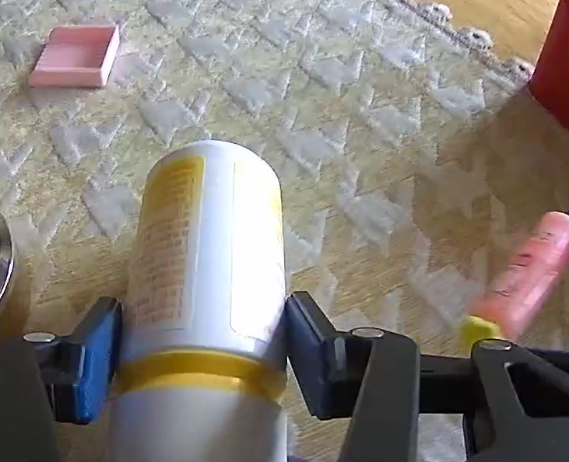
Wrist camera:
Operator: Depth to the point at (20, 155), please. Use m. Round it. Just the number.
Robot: 0.24
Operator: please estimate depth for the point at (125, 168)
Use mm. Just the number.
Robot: 239
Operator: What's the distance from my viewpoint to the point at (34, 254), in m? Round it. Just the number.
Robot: 0.21
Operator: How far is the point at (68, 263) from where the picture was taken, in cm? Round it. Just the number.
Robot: 21
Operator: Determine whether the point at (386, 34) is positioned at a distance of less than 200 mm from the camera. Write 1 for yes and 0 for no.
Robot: 0
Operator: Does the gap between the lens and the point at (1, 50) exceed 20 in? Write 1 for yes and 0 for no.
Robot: 0
